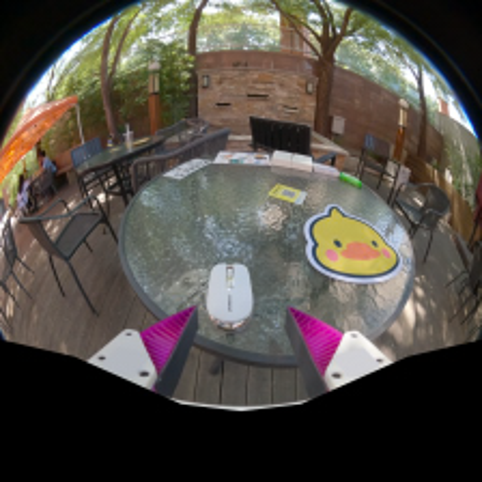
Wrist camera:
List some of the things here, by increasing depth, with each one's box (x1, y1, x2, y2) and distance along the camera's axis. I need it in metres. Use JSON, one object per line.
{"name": "white computer mouse", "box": [207, 263, 254, 329], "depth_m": 0.237}
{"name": "yellow duck mouse pad", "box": [303, 204, 402, 284], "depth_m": 0.332}
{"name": "black outdoor table", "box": [118, 164, 415, 368], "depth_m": 0.353}
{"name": "yellow card", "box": [269, 185, 306, 204], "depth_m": 0.486}
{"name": "white printed paper", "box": [164, 159, 211, 181], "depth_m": 0.600}
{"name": "open book", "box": [271, 151, 312, 172], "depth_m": 0.643}
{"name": "black metal chair", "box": [131, 129, 230, 194], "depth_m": 0.831}
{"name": "black outdoor table", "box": [75, 133, 183, 207], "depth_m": 0.906}
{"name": "black metal chair", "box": [250, 116, 336, 166], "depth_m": 1.135}
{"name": "black metal chair", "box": [355, 133, 396, 189], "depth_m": 2.048}

